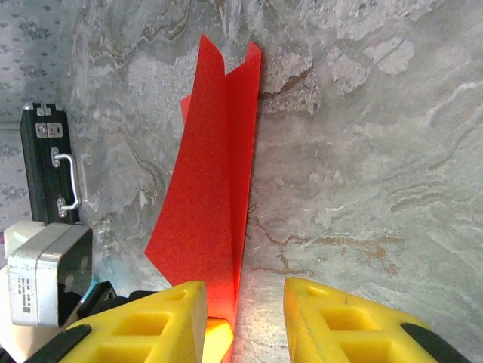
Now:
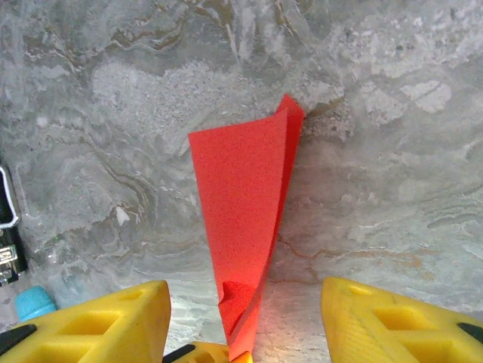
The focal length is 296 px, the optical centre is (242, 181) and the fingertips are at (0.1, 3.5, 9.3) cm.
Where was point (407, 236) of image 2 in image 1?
[371, 221]
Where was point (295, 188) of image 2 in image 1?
[270, 168]
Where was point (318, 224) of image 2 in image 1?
[289, 206]
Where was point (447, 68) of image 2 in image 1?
[410, 21]
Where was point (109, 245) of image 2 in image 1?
[134, 227]
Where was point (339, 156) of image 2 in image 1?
[307, 131]
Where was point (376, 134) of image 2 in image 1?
[341, 104]
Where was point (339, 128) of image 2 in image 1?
[308, 101]
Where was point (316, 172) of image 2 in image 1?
[288, 149]
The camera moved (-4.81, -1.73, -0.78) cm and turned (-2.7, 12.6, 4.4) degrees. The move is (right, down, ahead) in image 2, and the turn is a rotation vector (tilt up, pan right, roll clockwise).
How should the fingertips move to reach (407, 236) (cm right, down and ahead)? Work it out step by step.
In image 1: (371, 221)
Lens distortion: small
With the camera's turn undone = (371, 221) rotated by (2.7, -12.6, -4.4) degrees = (301, 198)
Parallax in x = 301 - 407 = -106 px
Pixels from centre = 301 - 242 = 59 px
Depth = (focal length * move right - pixels from centre * move ahead) / parallax = (296 * (-4.81) - 59 * (-0.78)) / (-106) = (-1423.76 - (-46.02)) / (-106) = -1377.74 / (-106) = 13.0 cm
Right of the camera = (x - centre x) * depth / focal length = (407 - 242) * 13.0 / 296 = 7.2 cm
Down from the camera = (y - centre y) * depth / focal length = (236 - 181) * 13.0 / 296 = 2.4 cm
Offset = (right, down, depth) - fingertips = (7.2, 2.4, 13.0) - (0.1, 3.5, 9.3) = (7.1, -1.1, 3.7) cm
Between the fingers? no
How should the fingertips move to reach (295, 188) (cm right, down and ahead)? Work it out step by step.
In image 1: (270, 168)
Lens distortion: small
With the camera's turn undone = (270, 168) rotated by (2.7, -12.6, -4.4) degrees = (203, 154)
Parallax in x = 203 - 295 = -92 px
Pixels from centre = 203 - 242 = -39 px
Depth = (focal length * move right - pixels from centre * move ahead) / parallax = (296 * (-4.81) - (-39) * (-0.78)) / (-92) = (-1423.76 - 30.42) / (-92) = -1454.18 / (-92) = 15.8 cm
Right of the camera = (x - centre x) * depth / focal length = (295 - 242) * 15.8 / 296 = 2.8 cm
Down from the camera = (y - centre y) * depth / focal length = (188 - 181) * 15.8 / 296 = 0.4 cm
Offset = (right, down, depth) - fingertips = (2.8, 0.4, 15.8) - (0.1, 3.5, 9.3) = (2.7, -3.1, 6.5) cm
Between the fingers? no
